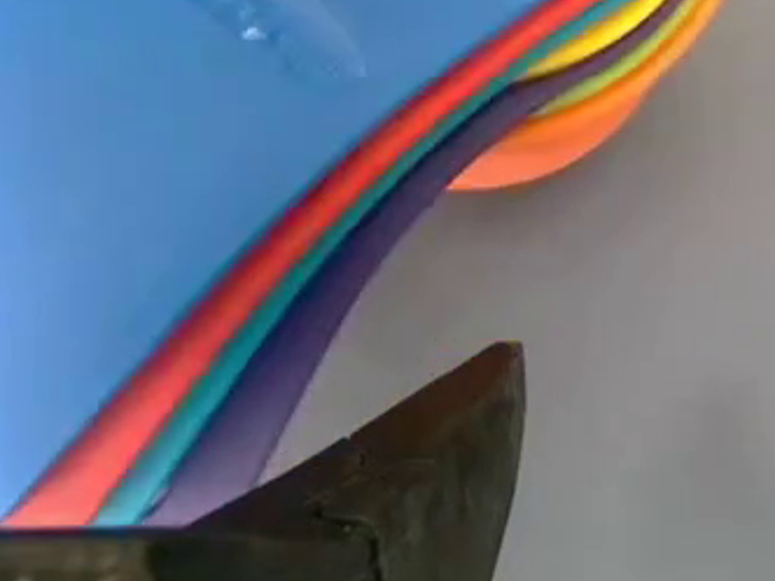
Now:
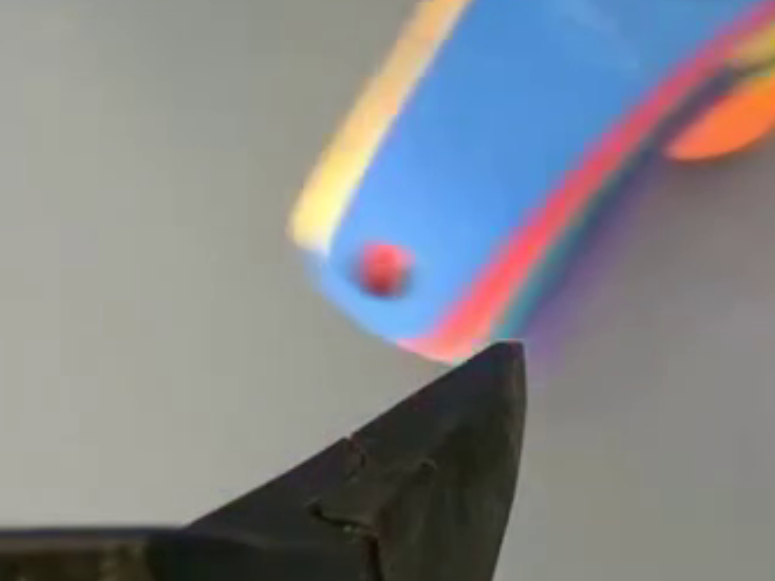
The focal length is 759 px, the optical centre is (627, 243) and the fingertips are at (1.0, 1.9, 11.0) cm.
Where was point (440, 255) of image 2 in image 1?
[13, 373]
